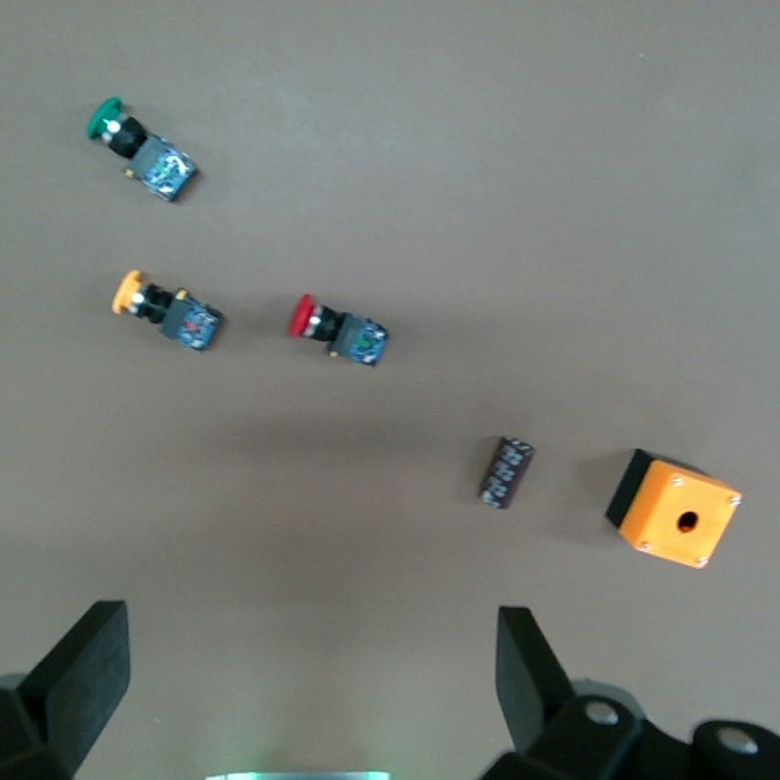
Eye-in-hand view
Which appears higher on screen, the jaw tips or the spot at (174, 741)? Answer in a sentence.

The jaw tips are higher in the image.

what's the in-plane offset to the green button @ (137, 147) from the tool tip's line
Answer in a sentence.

Relative to where the gripper currently aims, the green button @ (137, 147) lies 0.155 metres to the left and 0.209 metres up.

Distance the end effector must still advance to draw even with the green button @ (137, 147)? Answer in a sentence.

The approach depth from the fingertips to the green button @ (137, 147) is about 0.339 metres.

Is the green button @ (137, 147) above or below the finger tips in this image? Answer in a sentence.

In the image, the green button @ (137, 147) is above the finger tips.

